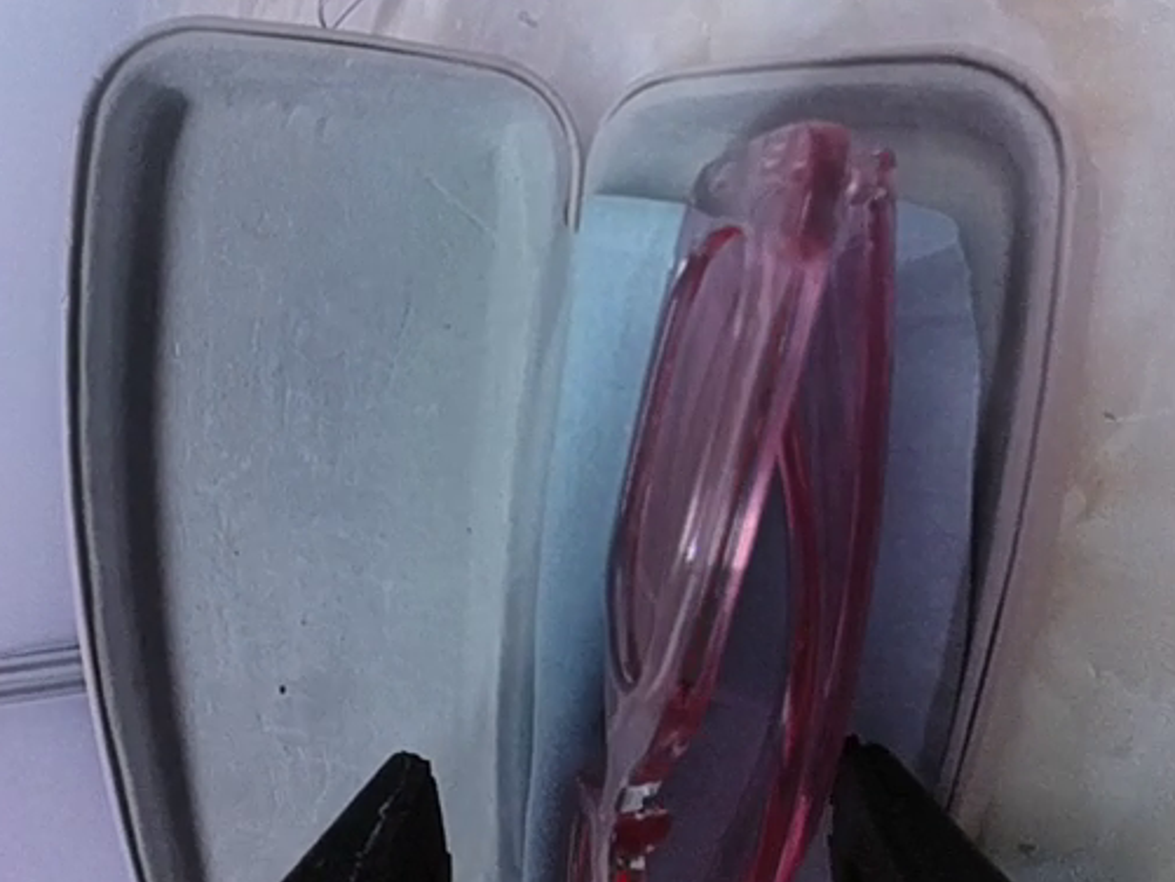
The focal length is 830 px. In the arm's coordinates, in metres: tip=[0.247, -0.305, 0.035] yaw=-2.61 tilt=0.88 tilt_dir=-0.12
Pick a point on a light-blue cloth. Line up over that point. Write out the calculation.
Light-blue cloth: at (629, 235)
Where the gripper would land: (689, 765)
Offset right in the image ≈ -0.018 m
Offset up in the image ≈ 0.073 m
Image right, in the arm's axes = (cos(yaw), sin(yaw)) = (cos(-2.61), sin(-2.61)) = (-0.862, -0.507)
Image up, in the arm's axes = (-sin(yaw), cos(yaw)) = (0.507, -0.862)
Move = offset right * image right + offset up * image up = -0.018 * (-0.862, -0.507) + 0.073 * (0.507, -0.862) = (0.053, -0.054) m
New position = tip + move = (0.247, -0.305) + (0.053, -0.054) = (0.300, -0.359) m
Length of the move = sqrt(0.053^2 + (-0.054)^2) = 0.076 m
Already lined up (within 0.02 m)? 0.076 >= 0.02, so no
